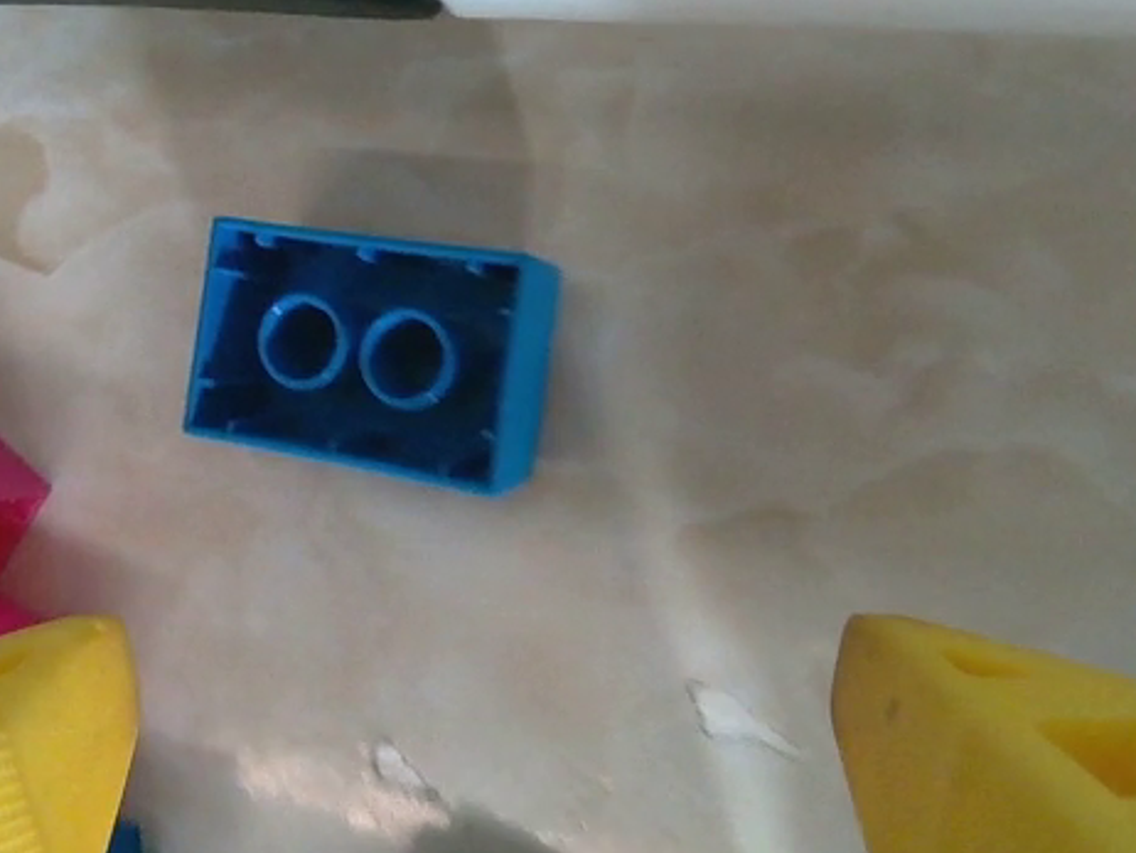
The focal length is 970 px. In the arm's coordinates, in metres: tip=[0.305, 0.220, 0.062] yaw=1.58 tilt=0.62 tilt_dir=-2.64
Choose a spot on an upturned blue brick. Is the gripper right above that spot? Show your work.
Upturned blue brick: pixel (370, 352)
Where the gripper would land: (597, 568)
Offset right in the picture ≈ -0.026 m
Offset up in the picture ≈ 0.031 m
Picture right, in the arm's axes = (cos(yaw), sin(yaw)) = (cos(1.58), sin(1.58)) = (-0.009, 1.000)
Picture up, in the arm's axes = (-sin(yaw), cos(yaw)) = (-1.000, -0.009)
Move = offset right × picture right + offset up × picture up = -0.026 × (-0.009, 1.000) + 0.031 × (-1.000, -0.009) = (-0.031, -0.026) m
Goal = tip + move = (0.305, 0.220) + (-0.031, -0.026) = (0.274, 0.194) m
Distance to move = √((-0.031)² + (-0.026)²) = 0.040 m
Lined up (within 0.02 m)? 0.040 ≥ 0.02, so no
